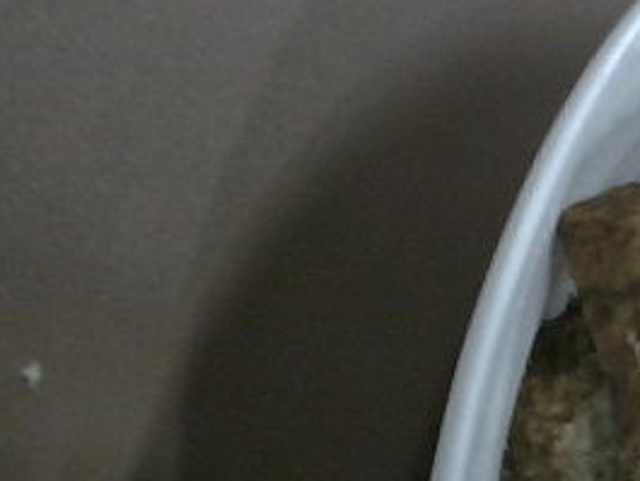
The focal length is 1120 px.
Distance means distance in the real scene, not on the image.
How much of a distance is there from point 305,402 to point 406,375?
2.2 cm

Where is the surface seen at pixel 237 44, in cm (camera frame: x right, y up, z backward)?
(-1.1, 2.7, -15.4)

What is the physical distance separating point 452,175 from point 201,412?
0.06 m

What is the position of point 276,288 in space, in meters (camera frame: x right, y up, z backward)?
(-0.006, -0.007, -0.162)

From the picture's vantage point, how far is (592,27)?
0.692ft

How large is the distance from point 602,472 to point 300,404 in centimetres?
4.8

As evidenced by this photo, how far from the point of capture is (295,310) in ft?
0.54

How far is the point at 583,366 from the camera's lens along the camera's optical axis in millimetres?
176

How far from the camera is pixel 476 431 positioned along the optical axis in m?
0.14

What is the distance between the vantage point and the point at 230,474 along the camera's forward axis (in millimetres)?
159

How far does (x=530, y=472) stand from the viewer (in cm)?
17.6

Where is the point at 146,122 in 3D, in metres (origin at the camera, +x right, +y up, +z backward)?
(-0.022, 0.015, -0.145)

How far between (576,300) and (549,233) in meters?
0.03

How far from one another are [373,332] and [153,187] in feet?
0.15

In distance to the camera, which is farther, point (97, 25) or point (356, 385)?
point (356, 385)

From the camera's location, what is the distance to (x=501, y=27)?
0.19 m

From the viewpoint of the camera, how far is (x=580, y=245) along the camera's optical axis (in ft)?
0.52

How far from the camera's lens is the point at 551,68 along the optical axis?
0.20 meters

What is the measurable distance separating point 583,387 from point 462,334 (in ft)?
0.08
